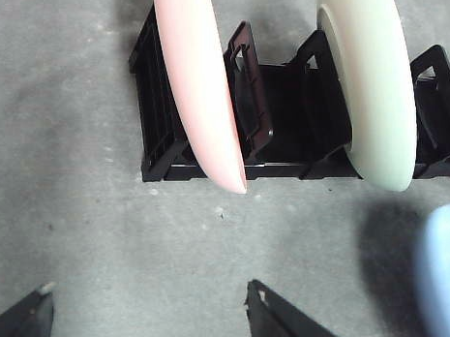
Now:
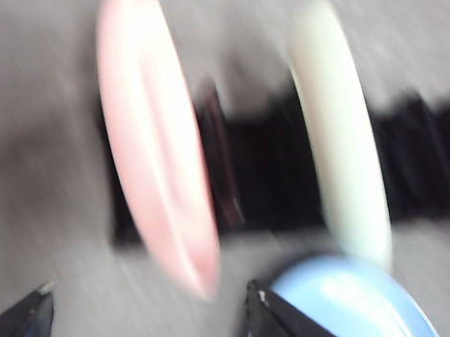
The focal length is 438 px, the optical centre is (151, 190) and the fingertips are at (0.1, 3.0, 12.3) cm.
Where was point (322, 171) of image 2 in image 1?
[355, 110]
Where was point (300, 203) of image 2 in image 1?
[328, 148]
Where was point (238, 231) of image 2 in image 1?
[267, 176]
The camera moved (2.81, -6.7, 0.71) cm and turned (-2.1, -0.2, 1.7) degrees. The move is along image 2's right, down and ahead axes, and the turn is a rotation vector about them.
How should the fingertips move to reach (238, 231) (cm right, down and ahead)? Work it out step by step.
Match in image 1: (267, 176)
Lens distortion: small
Corrected for the turn = (267, 176) rotated by (2.1, 0.2, -1.7) degrees = (268, 156)
Parallax in y = 156 - 231 = -75 px
Pixels from centre = 156 - 190 = -34 px
Depth = (focal length × move down - pixels from centre × move ahead) / parallax = (438 × (-6.7) - (-34) × 0.71) / (-75) = (-2934.6 - (-24.14)) / (-75) = -2910.46 / (-75) = 38.8 cm
Right of the camera = (x - centre x) × depth / focal length = (238 - 151) × 38.8 / 438 = 7.7 cm
Down from the camera = (y - centre y) × depth / focal length = (231 - 190) × 38.8 / 438 = 3.6 cm
From the fingertips = (right, down, depth) - fingertips = (7.7, 3.6, 38.8) - (0.1, 3.0, 12.3) = (7.6, 0.6, 26.5) cm
Between the fingers? no
